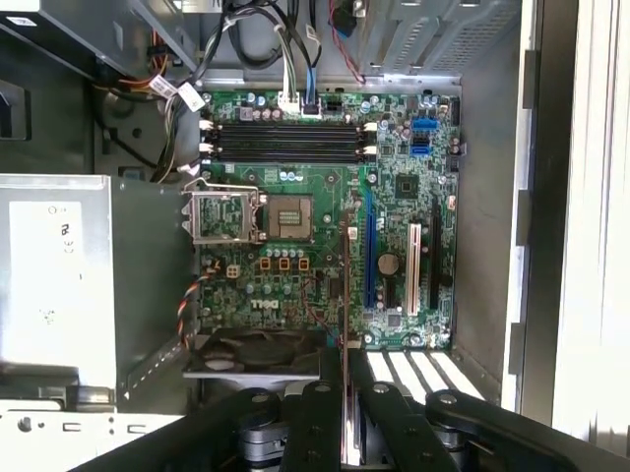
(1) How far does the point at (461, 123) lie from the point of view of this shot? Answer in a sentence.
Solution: The estimated depth of the point at (461, 123) from the camera is 36.4 cm.
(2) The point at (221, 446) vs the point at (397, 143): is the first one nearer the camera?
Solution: Yes.
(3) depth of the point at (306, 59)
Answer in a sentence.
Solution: Measured from the camera, the point at (306, 59) is 32.7 cm away.
